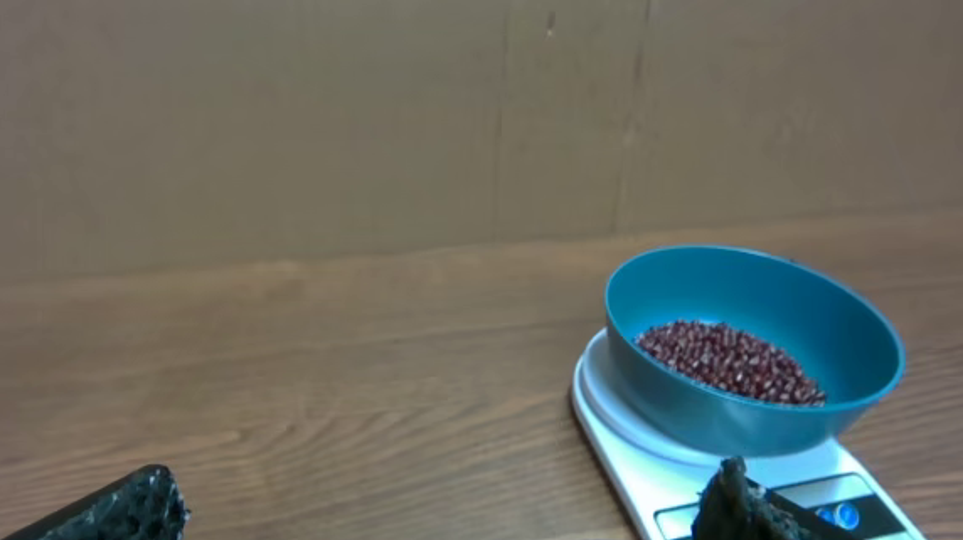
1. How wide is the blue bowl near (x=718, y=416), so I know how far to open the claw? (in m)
The blue bowl near (x=718, y=416) is approximately 0.159 m in width.
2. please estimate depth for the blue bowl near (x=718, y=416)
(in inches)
The estimated depth of the blue bowl near (x=718, y=416) from the camera is 11.5 in.
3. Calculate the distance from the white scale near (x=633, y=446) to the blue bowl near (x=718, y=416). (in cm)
The white scale near (x=633, y=446) and the blue bowl near (x=718, y=416) sit about 7.1 cm from each other.
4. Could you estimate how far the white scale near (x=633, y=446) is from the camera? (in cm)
Looking through the camera, the white scale near (x=633, y=446) is about 35.1 cm away.
